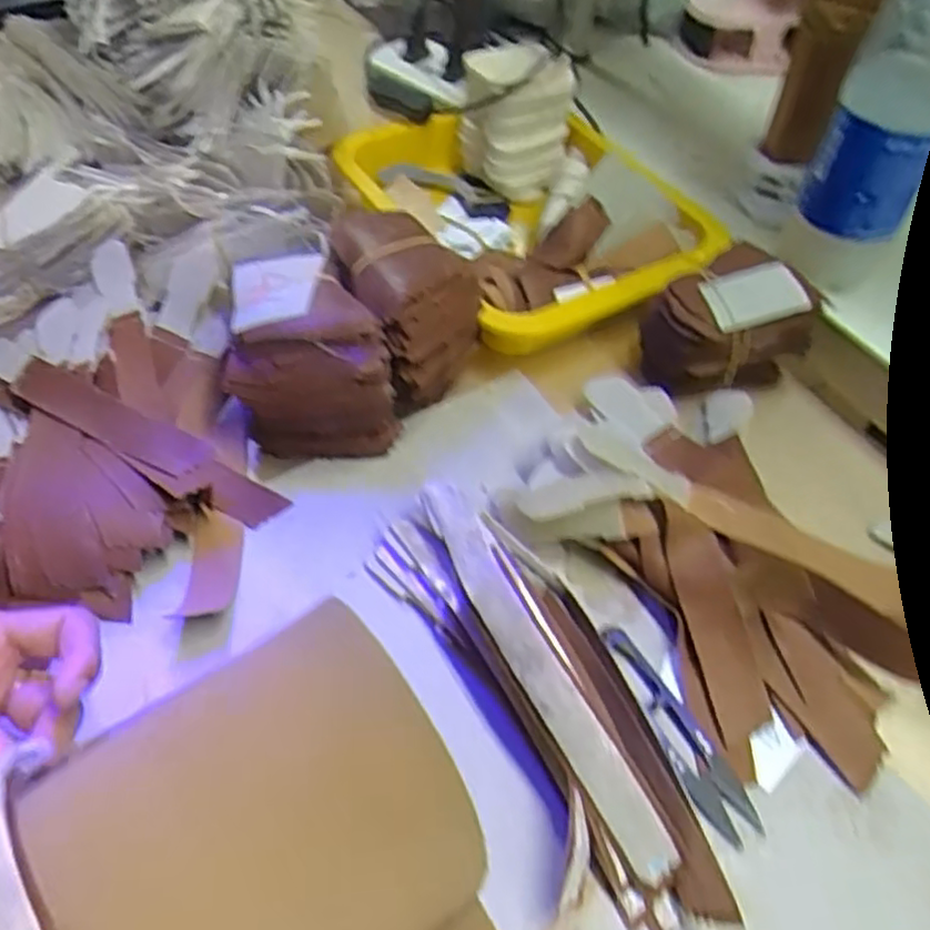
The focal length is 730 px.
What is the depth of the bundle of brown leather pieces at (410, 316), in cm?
43.5
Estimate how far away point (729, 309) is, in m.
0.412
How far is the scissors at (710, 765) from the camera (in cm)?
32.5
